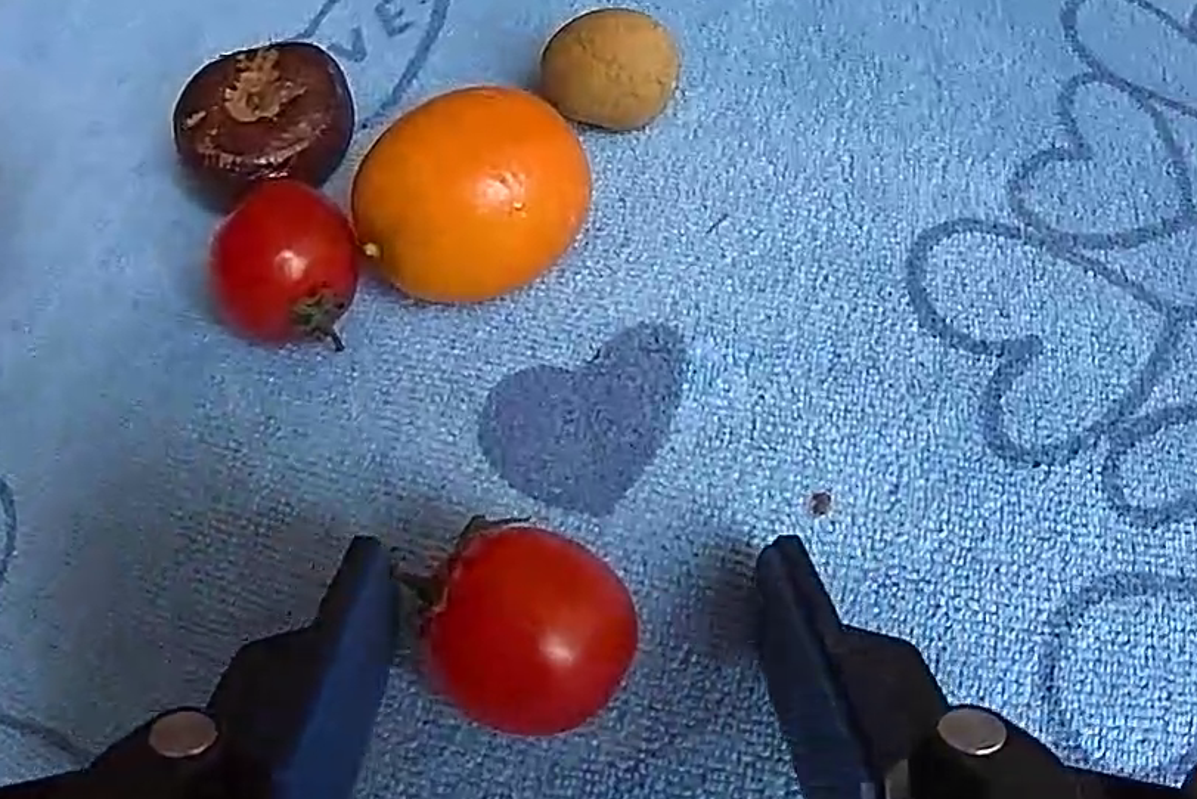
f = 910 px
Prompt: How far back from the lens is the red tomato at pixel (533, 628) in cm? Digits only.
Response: 10.4

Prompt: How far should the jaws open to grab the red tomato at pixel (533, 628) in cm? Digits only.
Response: 2.5

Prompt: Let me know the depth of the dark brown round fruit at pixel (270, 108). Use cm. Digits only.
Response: 18.0

